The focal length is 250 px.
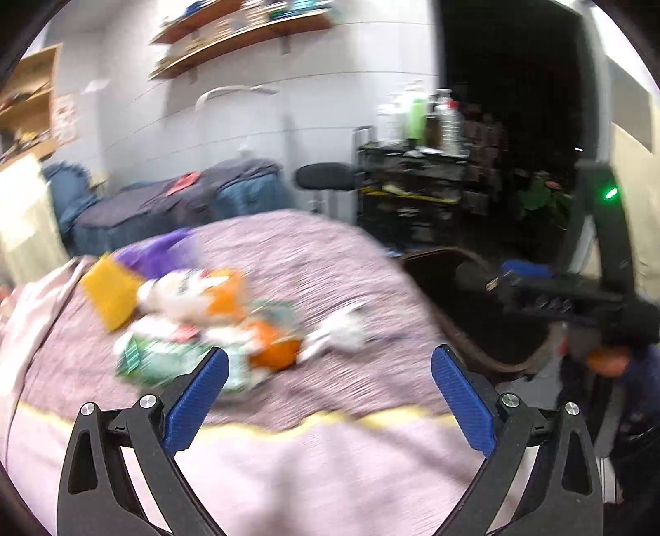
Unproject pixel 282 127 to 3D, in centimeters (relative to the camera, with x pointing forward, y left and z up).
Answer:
(116.0, 25.7, 79.0)

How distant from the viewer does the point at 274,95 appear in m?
1.06

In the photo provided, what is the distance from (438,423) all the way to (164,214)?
0.94 metres

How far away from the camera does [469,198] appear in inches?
97.74

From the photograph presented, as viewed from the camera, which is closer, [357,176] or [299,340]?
[299,340]

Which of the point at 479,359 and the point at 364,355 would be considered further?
the point at 479,359

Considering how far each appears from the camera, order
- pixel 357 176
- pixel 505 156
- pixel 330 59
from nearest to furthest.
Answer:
pixel 357 176, pixel 330 59, pixel 505 156

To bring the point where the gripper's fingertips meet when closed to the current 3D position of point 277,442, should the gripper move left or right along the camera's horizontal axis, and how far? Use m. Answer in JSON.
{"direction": "left", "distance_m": 0.037}

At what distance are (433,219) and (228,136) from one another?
125.6 cm

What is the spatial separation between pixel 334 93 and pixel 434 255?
3.302 feet

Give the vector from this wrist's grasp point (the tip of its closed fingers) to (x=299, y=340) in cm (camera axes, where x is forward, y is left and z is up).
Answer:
(11.6, 3.2, -2.9)

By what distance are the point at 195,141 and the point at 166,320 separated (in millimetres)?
1605

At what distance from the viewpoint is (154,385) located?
0.16m

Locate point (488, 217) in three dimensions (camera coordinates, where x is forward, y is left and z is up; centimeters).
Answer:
(250.3, -184.1, 69.0)

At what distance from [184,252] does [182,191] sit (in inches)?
25.00

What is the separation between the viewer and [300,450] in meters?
0.14

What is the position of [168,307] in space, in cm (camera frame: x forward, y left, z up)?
(24.3, 18.3, -3.5)

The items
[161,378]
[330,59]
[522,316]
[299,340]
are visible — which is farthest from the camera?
[330,59]

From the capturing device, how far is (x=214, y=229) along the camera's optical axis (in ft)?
1.49

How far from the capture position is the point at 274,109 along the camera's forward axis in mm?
1115

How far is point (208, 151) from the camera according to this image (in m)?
1.35

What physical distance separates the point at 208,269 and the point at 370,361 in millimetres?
276

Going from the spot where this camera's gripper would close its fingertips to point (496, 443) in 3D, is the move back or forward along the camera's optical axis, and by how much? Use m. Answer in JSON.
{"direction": "back", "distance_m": 0.081}

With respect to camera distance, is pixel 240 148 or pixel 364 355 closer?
pixel 364 355

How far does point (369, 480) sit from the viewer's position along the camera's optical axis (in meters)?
0.11

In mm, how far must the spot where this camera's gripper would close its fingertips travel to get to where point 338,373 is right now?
72

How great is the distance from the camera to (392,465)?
0.12 metres
